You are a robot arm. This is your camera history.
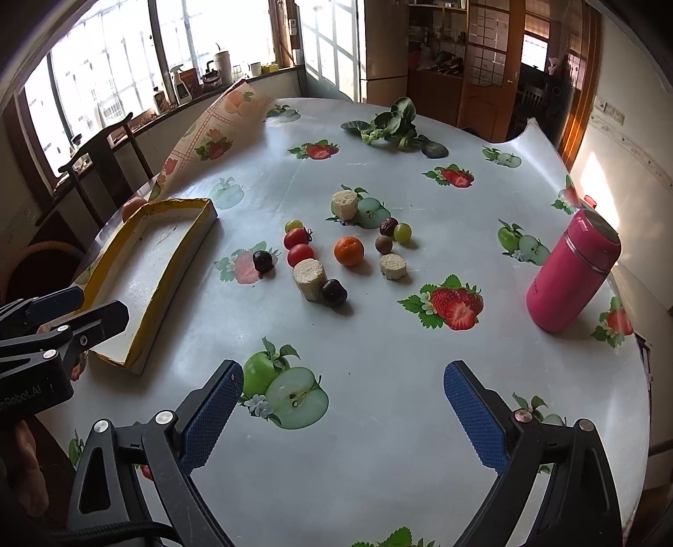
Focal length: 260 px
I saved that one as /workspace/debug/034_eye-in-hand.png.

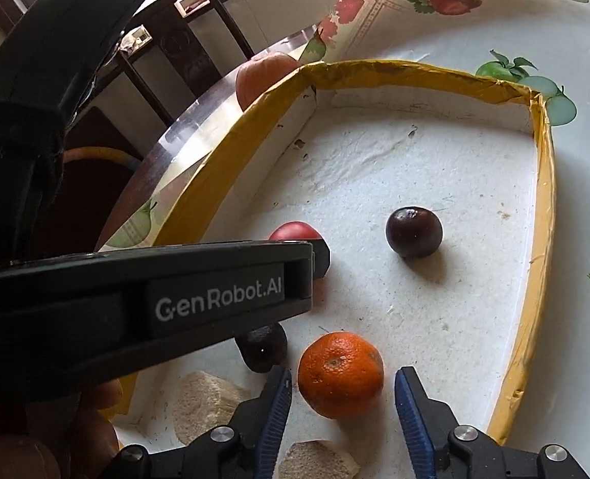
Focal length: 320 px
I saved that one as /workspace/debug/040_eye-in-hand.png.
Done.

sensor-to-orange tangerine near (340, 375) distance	10.7 cm
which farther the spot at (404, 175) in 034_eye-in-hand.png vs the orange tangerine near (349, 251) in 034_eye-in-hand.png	the spot at (404, 175) in 034_eye-in-hand.png
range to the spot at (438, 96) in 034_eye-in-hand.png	150.2 cm
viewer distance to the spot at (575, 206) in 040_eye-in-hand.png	12.9 cm
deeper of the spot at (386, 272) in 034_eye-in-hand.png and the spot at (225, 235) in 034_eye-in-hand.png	the spot at (225, 235) in 034_eye-in-hand.png
